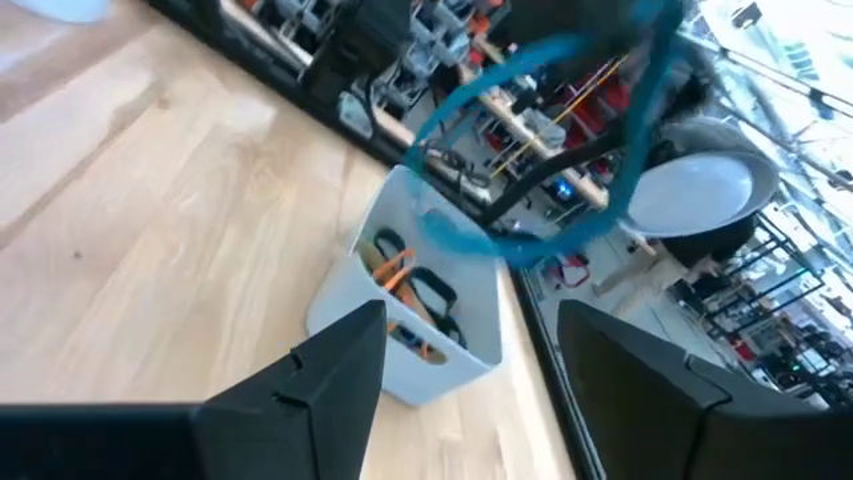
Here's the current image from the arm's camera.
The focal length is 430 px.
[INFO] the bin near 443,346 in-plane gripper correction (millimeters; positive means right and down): -1, 116
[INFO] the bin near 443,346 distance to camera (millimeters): 298
